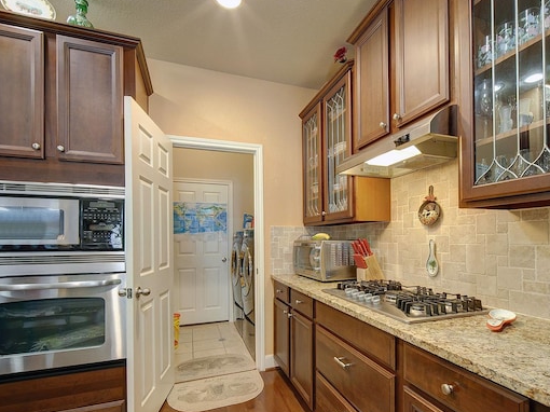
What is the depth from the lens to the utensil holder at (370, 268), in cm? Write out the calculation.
Edge pixels: (355, 275), (384, 275)
Actual size across the view ≈ 20.2 cm
Size in pixels = 384 - 355 = 29 px
Focal length ≈ 270 px
Distance from the camera = focal length * actual size / size in pixels = 270 * 20.2 / 29 = 188.1 cm
